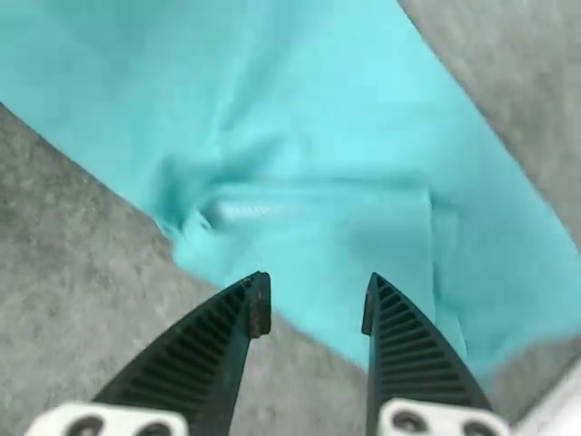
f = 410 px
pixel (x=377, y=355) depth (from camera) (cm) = 9.5
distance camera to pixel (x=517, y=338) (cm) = 22.5
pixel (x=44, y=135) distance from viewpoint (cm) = 18.9
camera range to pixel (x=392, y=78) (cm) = 19.4
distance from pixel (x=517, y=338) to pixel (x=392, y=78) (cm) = 15.5
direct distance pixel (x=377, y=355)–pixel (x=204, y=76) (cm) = 14.7
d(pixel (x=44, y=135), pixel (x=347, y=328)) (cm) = 17.4
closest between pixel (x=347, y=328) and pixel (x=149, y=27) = pixel (x=149, y=27)
